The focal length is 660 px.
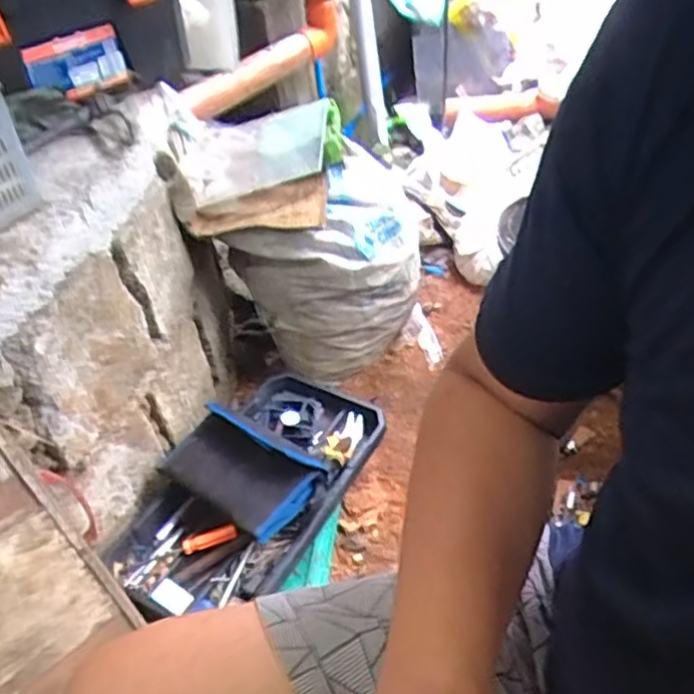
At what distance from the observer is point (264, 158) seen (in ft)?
3.93

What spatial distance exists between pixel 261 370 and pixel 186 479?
1.582ft

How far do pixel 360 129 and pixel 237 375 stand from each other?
54.15 inches

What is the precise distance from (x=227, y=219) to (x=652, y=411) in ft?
3.13

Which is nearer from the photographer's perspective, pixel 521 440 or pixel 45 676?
pixel 521 440

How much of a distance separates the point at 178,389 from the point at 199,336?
0.14 metres

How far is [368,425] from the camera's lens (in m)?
1.10

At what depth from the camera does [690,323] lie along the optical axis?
0.756ft

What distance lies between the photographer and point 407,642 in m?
0.28

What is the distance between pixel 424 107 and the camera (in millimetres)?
2644

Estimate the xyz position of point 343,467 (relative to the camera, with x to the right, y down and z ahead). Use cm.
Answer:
(-0.5, 18.4, 101.1)

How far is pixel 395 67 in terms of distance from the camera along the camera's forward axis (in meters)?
2.67

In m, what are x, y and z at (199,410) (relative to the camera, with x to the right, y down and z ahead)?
(-0.257, 0.111, 1.155)

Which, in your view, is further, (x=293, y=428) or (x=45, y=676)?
(x=293, y=428)

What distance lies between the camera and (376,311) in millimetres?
1252

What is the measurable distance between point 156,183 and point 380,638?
2.775ft

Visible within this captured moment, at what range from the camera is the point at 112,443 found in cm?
93.4

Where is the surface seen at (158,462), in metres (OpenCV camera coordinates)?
(-0.291, 0.179, 1.028)

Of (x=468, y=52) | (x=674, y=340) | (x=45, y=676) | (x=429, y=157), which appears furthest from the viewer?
(x=468, y=52)

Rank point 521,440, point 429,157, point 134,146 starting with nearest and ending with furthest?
point 521,440 → point 134,146 → point 429,157

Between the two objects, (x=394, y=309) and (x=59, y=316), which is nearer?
(x=59, y=316)

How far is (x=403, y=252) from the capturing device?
47.78 inches

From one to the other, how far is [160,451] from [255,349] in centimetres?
46.5
